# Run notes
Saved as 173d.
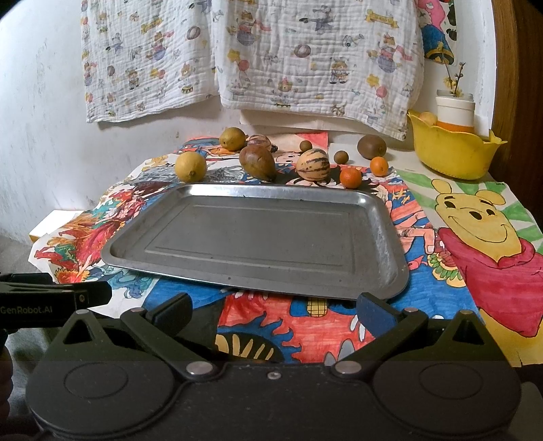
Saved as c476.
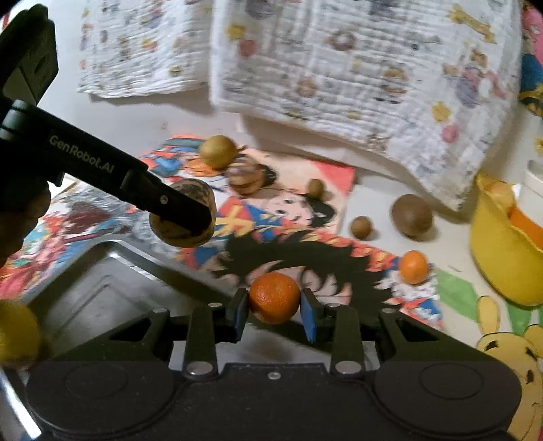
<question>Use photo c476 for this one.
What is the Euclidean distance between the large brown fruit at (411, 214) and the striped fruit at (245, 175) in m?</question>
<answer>0.21 metres</answer>
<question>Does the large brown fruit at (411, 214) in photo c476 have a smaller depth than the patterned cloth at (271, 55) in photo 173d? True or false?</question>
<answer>true</answer>
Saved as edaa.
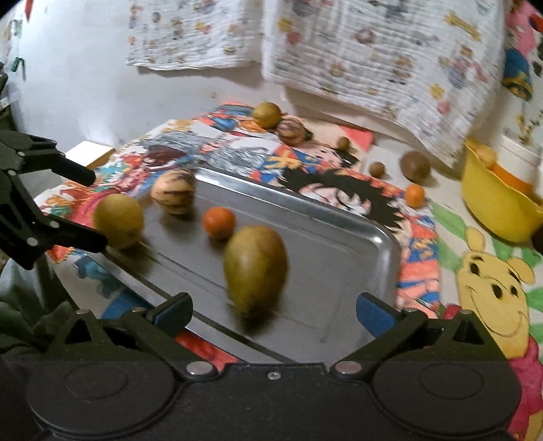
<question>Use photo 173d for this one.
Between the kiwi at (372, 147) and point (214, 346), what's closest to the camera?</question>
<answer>point (214, 346)</answer>
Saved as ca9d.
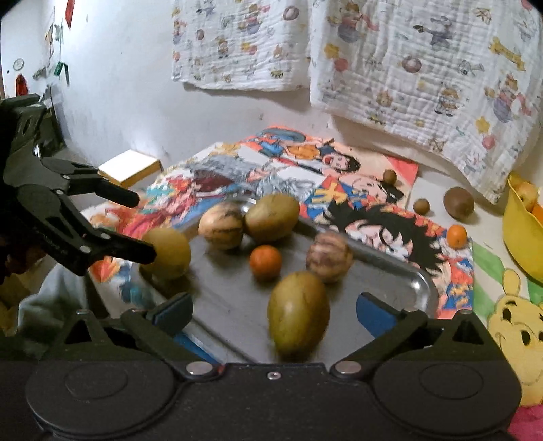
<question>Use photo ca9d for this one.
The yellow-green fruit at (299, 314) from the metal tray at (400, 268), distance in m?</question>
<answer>0.15 metres</answer>
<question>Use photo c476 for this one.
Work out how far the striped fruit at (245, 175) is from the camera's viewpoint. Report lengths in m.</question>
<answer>0.31 metres</answer>
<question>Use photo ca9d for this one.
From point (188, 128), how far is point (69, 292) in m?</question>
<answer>0.71 metres</answer>
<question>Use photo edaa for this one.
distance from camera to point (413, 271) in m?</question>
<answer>0.23 metres</answer>
